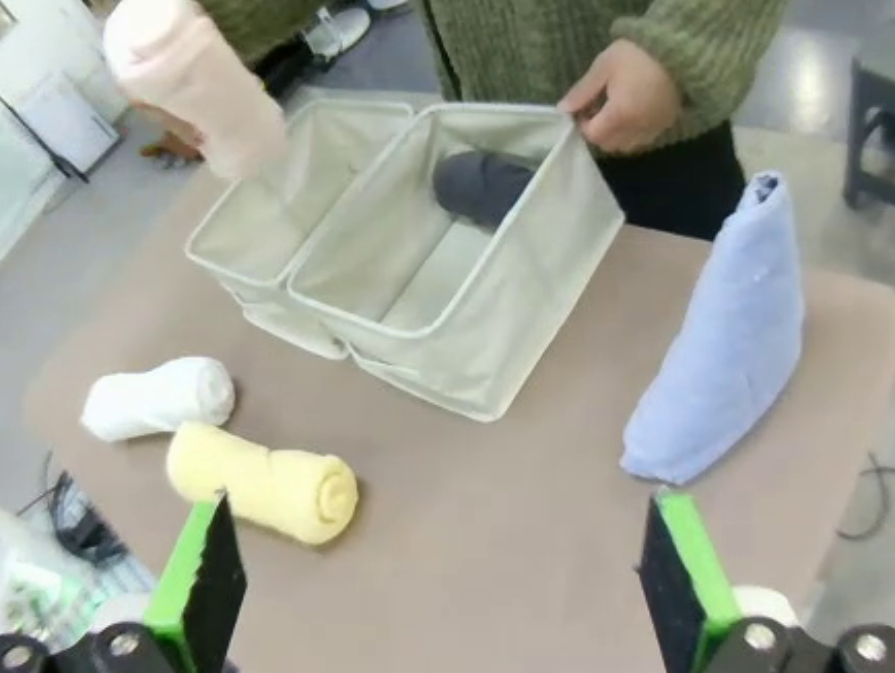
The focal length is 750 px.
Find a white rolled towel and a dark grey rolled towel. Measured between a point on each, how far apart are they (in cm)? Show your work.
White rolled towel: pixel (155, 397), depth ≈ 85.5 cm
Dark grey rolled towel: pixel (481, 180), depth ≈ 80.7 cm
Offset across the image ≈ 45.7 cm
Depth offset = 85.5 - 80.7 = 4.8 cm
Straight-line distance = √(offset across the image² + depth offset²) = √(45.7² + 4.8²) = 46.0 cm
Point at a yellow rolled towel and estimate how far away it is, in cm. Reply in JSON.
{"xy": [260, 486], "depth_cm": 69.9}
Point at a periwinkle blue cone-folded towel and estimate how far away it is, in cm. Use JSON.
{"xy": [716, 339], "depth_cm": 52.5}
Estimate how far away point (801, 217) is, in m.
1.755
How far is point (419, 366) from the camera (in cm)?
66.0
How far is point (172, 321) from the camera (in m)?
1.073
